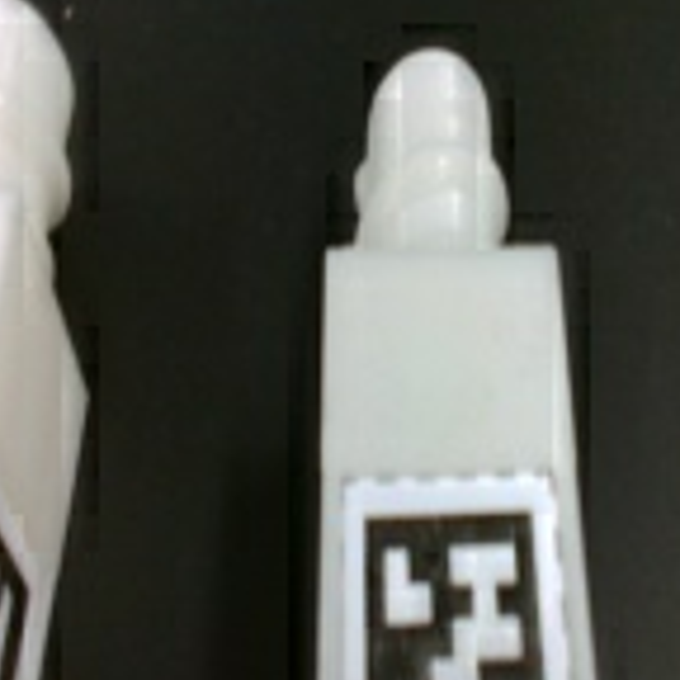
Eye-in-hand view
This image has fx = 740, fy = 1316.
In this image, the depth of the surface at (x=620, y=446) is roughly 122 mm.
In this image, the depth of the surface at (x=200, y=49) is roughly 150 mm.
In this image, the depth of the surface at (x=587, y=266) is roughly 133 mm.
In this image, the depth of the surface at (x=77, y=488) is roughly 121 mm.
